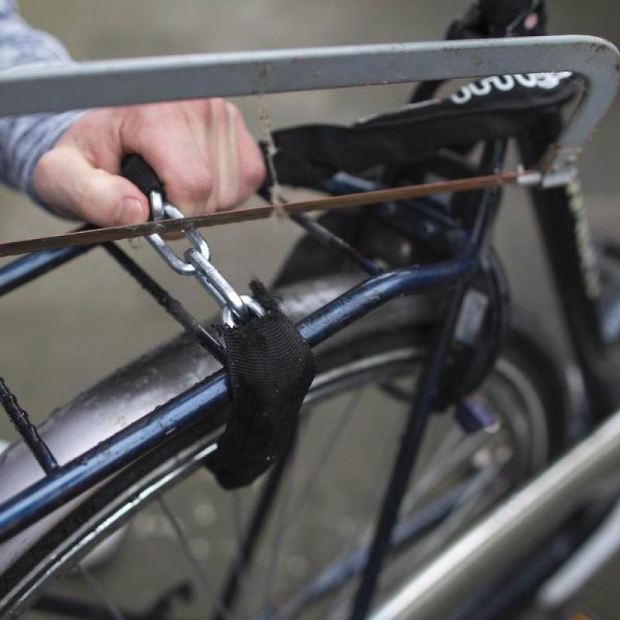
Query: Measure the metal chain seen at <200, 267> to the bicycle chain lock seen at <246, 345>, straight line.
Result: 4.7 centimeters
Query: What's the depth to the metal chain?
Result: 49.4 centimeters
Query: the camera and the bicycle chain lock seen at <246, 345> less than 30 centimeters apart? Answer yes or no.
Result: No
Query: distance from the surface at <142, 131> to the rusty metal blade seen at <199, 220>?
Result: 7.6 centimeters
